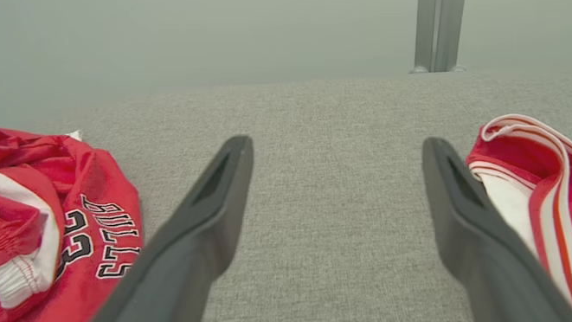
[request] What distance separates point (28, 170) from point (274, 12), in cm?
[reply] About 52.3 centimeters.
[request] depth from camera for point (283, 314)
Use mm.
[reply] About 226 millimeters.
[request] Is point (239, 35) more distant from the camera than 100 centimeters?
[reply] No.
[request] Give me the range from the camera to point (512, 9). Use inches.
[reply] About 26.1 inches.
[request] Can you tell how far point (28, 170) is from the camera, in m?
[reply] About 0.265 meters.
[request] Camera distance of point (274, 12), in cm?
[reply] About 70.0 centimeters.
